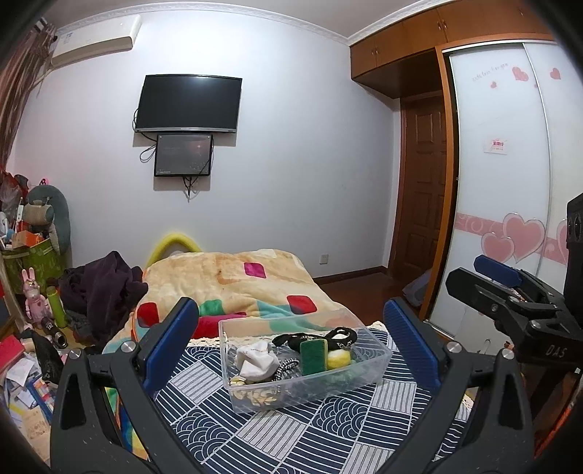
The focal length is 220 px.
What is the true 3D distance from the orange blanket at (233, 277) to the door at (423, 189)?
1.92 meters

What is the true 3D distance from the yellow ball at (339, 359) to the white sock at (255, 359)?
0.13 meters

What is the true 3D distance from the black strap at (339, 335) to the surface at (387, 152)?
2.26 meters

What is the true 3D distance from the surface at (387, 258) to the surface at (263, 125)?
1.87 meters

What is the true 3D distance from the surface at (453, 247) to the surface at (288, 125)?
1.46 meters

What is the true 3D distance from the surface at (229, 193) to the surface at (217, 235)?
0.32 meters

